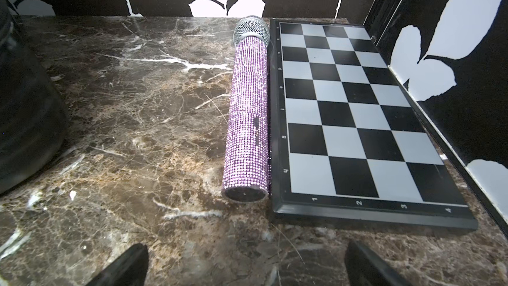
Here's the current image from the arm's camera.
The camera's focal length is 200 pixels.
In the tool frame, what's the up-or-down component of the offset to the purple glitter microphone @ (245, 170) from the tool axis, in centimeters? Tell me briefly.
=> Roughly 0.2 cm up.
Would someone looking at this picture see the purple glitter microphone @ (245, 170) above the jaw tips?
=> Yes.
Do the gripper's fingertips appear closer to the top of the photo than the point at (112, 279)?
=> Yes.
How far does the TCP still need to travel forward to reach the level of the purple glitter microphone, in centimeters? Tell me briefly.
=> Something like 5.9 cm.
